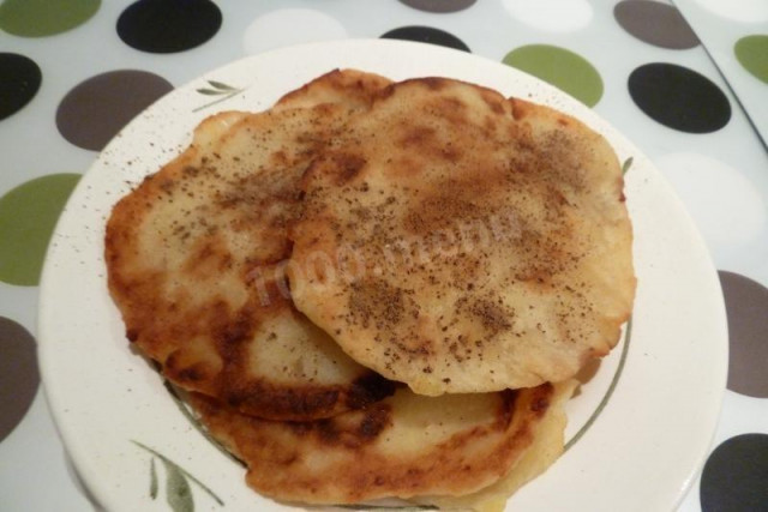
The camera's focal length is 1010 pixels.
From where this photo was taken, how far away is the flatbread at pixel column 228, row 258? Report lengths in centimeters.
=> The flatbread at pixel column 228, row 258 sits about 37.3 centimeters away.
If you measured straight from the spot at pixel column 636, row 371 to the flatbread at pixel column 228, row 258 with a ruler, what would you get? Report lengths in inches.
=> Roughly 6.2 inches.
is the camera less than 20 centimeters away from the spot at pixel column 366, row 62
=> no
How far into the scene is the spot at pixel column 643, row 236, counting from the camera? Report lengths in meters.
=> Close to 0.408 meters.
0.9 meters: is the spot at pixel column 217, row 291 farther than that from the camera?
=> no
